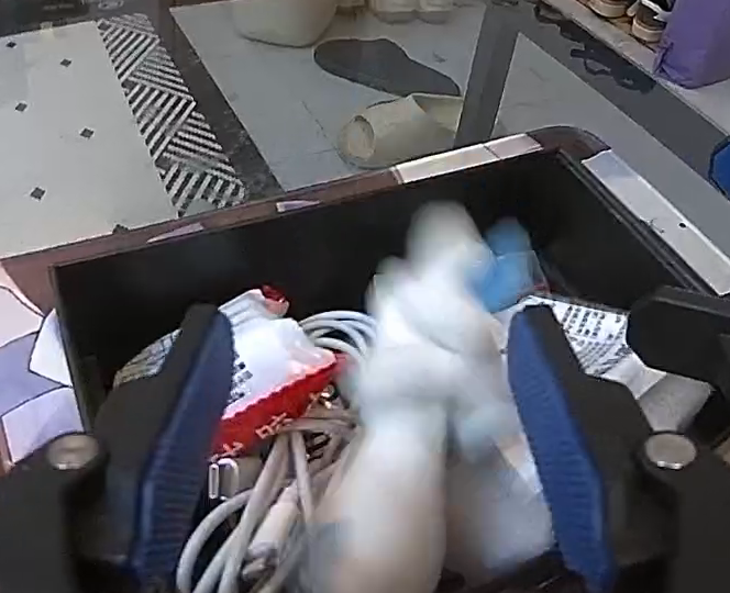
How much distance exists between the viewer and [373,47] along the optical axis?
42.6 cm

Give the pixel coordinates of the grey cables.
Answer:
(256, 526)

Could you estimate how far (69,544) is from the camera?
6.7 centimetres

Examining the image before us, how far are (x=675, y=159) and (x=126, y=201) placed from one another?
311 millimetres

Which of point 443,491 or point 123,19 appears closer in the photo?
point 443,491

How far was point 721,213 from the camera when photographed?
34.3cm

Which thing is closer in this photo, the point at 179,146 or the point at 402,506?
the point at 402,506

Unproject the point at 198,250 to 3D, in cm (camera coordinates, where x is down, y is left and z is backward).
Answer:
(-1.2, 4.6, -18.2)

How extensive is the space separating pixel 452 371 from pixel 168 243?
0.082 metres

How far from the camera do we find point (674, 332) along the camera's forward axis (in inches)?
5.06

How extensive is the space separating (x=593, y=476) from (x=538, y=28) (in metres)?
0.469

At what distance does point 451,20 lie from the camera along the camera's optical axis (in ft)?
1.527

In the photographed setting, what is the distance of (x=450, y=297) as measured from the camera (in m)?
0.159

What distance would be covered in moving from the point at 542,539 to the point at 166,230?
12.2 centimetres

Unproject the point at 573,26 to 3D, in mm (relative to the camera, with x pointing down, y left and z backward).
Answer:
(-209, -168, -488)

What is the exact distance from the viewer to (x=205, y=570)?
0.129 meters

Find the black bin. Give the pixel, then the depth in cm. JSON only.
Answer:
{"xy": [333, 230], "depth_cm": 20.1}

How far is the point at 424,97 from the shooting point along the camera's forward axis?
15.17 inches

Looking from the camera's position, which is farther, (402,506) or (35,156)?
(35,156)
